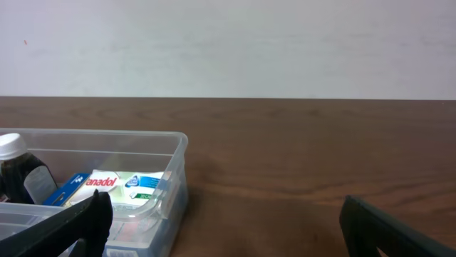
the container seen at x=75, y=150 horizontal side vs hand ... left
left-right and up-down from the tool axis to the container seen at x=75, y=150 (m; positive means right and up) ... -0.224, -0.101
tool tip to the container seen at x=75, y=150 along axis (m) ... 0.220
